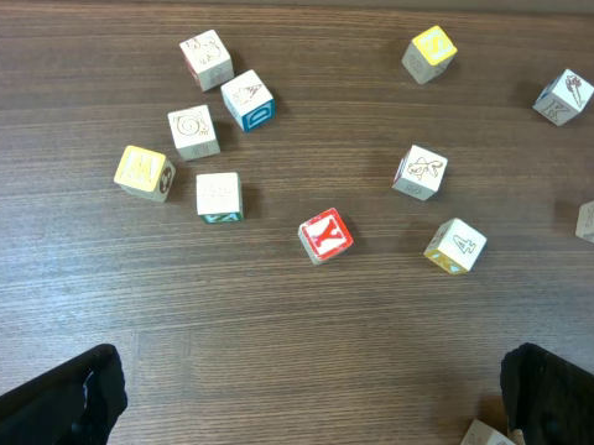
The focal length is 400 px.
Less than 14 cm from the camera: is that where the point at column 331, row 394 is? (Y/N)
N
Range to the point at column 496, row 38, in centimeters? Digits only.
37.1
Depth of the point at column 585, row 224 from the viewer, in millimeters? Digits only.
321
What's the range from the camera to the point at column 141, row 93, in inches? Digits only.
13.5
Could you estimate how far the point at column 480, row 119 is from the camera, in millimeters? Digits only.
351
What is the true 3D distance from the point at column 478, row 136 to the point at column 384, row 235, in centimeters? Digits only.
12.7
